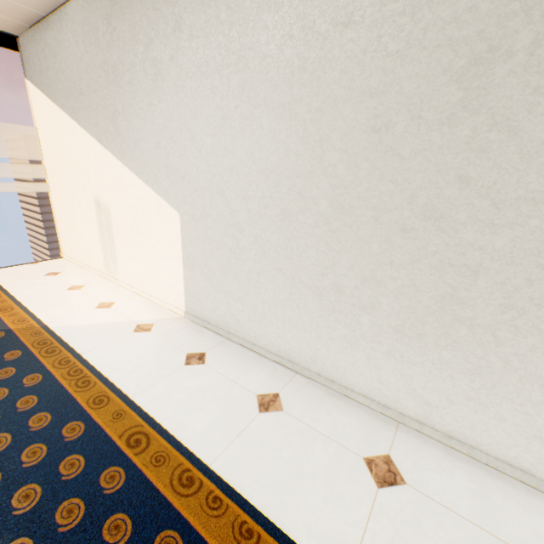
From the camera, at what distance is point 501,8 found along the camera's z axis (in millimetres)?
1084

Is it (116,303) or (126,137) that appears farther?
(116,303)

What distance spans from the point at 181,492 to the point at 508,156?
2124 millimetres

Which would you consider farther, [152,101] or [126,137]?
[126,137]

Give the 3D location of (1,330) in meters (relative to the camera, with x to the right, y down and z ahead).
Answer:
(-2.45, 0.53, 2.46)

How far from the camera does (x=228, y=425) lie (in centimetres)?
166

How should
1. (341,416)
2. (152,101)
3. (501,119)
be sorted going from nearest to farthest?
1. (501,119)
2. (341,416)
3. (152,101)

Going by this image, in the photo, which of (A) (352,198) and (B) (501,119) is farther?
(A) (352,198)

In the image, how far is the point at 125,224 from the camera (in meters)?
3.16

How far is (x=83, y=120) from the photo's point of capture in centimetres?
313

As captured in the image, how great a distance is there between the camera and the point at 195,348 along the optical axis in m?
2.38

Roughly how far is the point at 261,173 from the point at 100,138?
7.44 ft

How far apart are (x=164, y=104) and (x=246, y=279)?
1.64 meters

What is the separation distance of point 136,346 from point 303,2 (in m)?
2.66

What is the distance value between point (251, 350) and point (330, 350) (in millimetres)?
755

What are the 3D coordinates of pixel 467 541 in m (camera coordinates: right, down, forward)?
(0.85, 1.17, 1.18)

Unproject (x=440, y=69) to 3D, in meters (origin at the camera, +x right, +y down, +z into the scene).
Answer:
(0.77, -0.92, 1.23)

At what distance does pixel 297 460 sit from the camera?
1.48 m

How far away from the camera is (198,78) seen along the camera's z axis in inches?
80.1

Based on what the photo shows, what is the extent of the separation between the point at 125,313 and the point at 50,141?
285 centimetres

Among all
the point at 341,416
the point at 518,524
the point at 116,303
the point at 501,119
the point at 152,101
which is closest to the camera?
the point at 501,119

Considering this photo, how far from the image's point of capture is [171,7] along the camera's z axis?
2.02m

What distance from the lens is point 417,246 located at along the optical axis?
4.80ft
